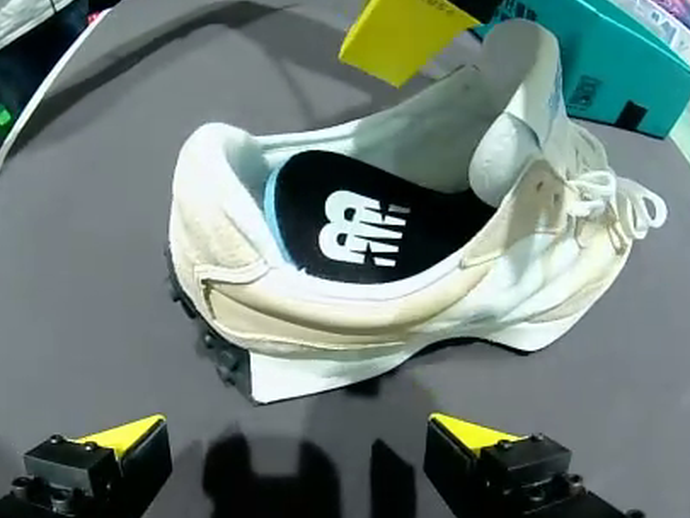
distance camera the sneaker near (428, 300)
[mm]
111 millimeters
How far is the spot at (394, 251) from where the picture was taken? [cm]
13.3 centimeters
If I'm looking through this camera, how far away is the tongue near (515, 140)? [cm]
9.4 centimeters
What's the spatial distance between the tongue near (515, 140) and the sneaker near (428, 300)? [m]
0.056 meters
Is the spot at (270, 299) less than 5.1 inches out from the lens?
Yes
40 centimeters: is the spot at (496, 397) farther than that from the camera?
No
